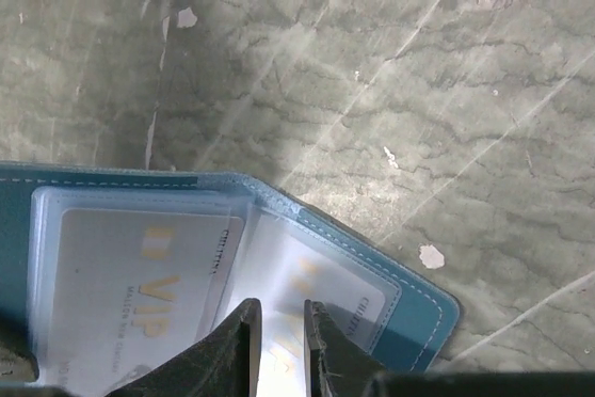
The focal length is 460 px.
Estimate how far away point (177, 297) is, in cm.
15.3
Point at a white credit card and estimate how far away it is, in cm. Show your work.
Location: (143, 260)
Edges: (53, 302), (217, 311)
Size in the image = sqrt((217 - 53)^2 + (311 - 302)^2) = 164 px
Real size: about 5.2 cm
Distance from the camera = focal length * real size / size in the image = 460 * 5.2 / 164 = 14.6 cm
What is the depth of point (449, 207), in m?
0.12
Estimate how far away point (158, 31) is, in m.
0.16
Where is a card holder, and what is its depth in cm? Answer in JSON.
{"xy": [296, 258], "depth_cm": 15.4}
